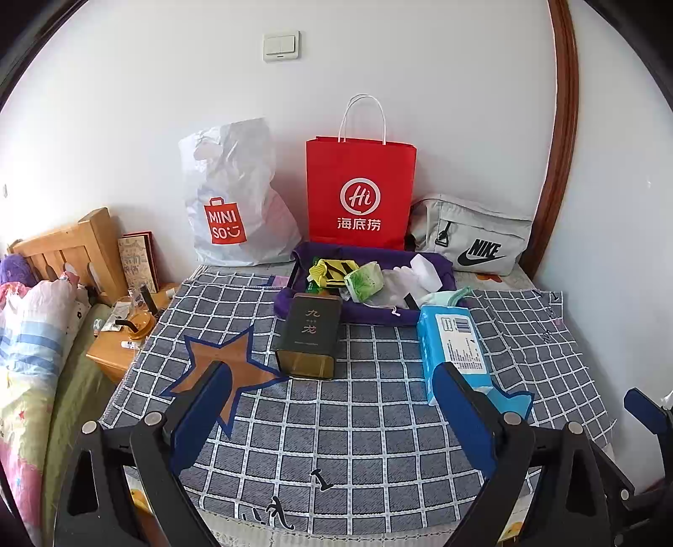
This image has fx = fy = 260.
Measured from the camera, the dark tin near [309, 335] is 13.7 in away.
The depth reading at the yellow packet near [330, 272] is 19.9 in.
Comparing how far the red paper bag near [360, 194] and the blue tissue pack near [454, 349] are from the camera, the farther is the red paper bag.
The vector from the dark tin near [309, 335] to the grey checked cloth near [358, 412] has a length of 5.0 in.
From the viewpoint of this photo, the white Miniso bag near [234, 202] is 17.5 in away.
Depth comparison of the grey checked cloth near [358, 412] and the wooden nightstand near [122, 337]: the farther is the wooden nightstand.
